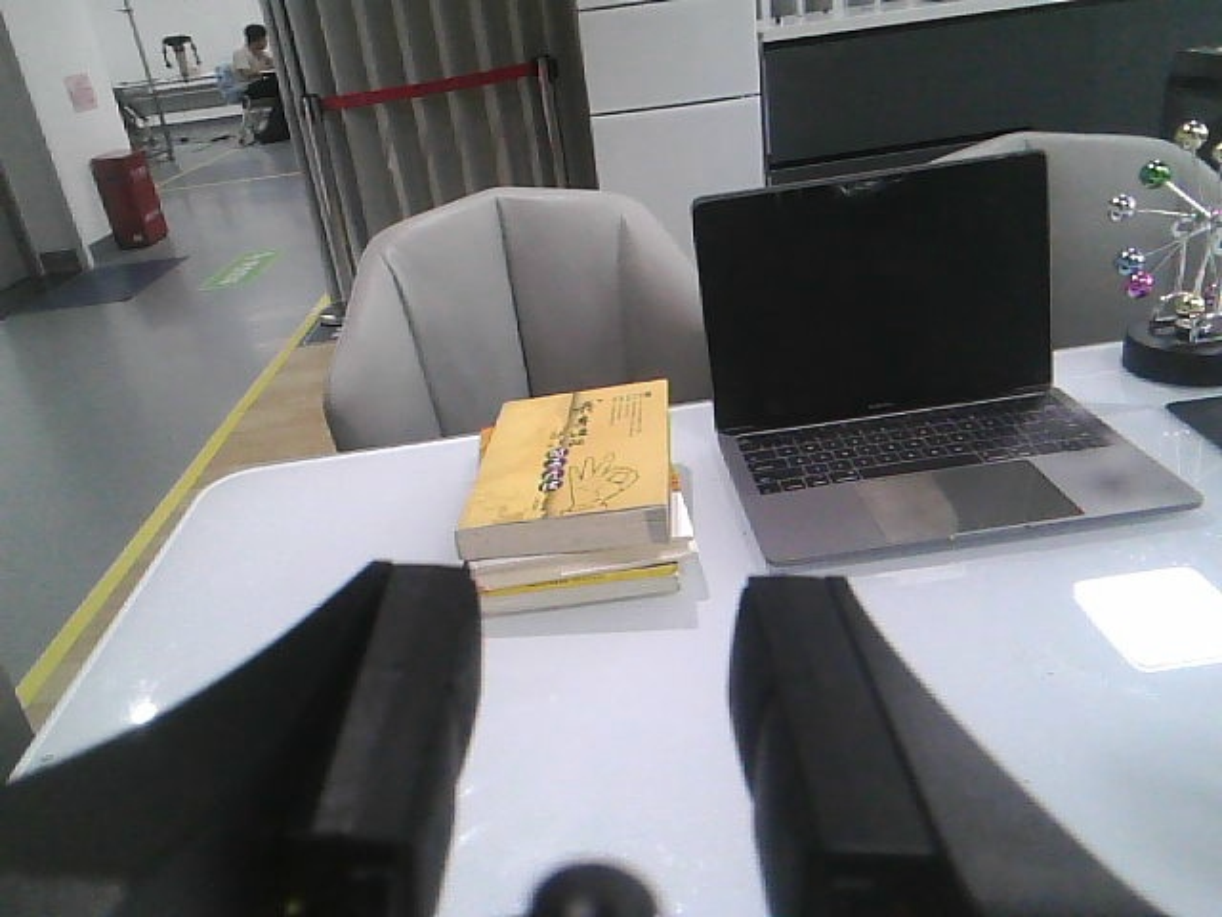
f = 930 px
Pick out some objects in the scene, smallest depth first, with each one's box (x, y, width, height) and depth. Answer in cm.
1. yellow book: [479, 562, 201, 53], 63.1 cm
2. yellow book: [456, 378, 214, 182], 67.3 cm
3. colorful ball ornament: [1138, 159, 34, 30], 77.5 cm
4. colorful ball ornament: [1174, 120, 35, 33], 77.6 cm
5. colorful ball ornament: [1115, 246, 31, 29], 80.4 cm
6. colorful ball ornament: [1107, 193, 29, 29], 80.9 cm
7. gray laptop: [693, 153, 508, 411], 81.5 cm
8. colorful ball ornament: [1125, 271, 30, 27], 83.0 cm
9. colorful ball ornament: [1174, 292, 31, 25], 83.2 cm
10. beige chair: [941, 132, 279, 216], 105.1 cm
11. beige chair: [325, 187, 385, 262], 114.6 cm

